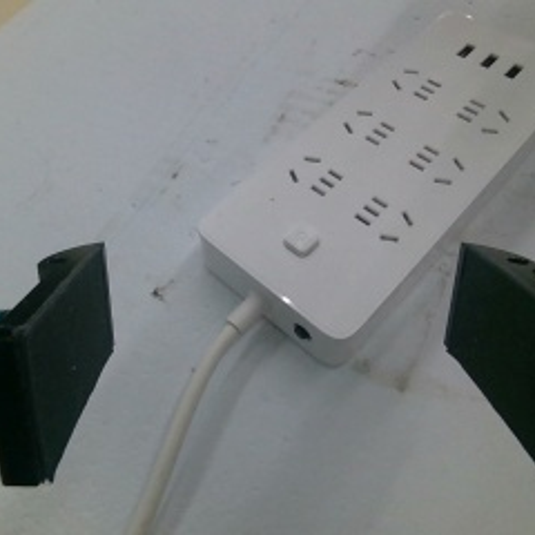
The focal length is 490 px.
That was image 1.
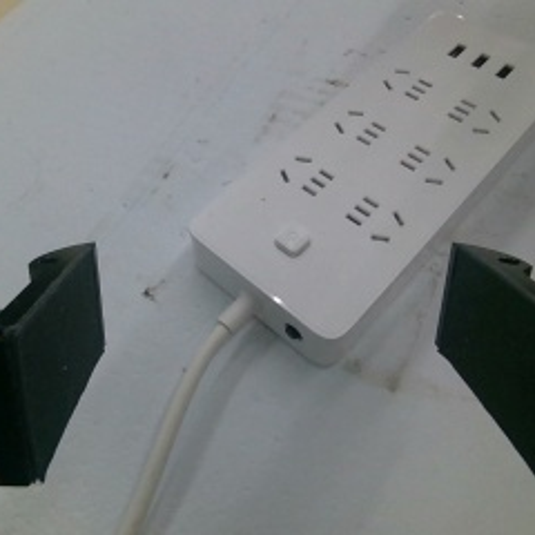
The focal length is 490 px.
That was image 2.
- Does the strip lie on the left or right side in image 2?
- Right
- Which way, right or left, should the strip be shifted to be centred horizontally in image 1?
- Left
